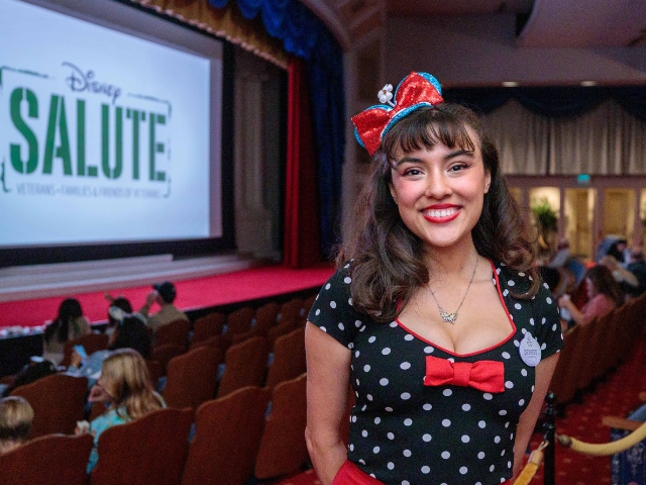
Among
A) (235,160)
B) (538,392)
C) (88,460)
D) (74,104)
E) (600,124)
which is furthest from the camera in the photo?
(600,124)

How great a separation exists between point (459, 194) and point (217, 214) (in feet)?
30.2

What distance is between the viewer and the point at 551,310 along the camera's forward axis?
139 cm

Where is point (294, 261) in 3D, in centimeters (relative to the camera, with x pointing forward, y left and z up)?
(1123, 44, -29)

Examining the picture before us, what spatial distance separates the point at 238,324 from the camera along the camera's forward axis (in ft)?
19.4

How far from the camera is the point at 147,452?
8.35ft

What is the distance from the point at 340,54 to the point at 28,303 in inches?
269

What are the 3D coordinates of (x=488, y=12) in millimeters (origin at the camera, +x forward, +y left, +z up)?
(12420, -2769, 3858)

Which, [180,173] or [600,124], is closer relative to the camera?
[180,173]

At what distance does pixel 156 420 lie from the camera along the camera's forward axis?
2.51 meters

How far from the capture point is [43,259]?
24.7ft

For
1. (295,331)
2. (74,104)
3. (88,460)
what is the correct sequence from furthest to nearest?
(74,104)
(295,331)
(88,460)

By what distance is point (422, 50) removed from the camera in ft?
41.4

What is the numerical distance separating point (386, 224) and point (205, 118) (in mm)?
8799

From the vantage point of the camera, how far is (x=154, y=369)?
3.79 meters

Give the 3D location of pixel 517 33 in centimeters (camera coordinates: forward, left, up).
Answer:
(1241, -325, 349)

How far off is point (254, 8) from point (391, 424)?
7.25 metres

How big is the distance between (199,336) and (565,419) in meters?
2.57

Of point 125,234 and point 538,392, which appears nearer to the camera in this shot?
point 538,392

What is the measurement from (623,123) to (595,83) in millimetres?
1333

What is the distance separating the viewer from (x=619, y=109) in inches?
535

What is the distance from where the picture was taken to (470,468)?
1264 mm

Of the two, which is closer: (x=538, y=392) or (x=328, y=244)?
(x=538, y=392)
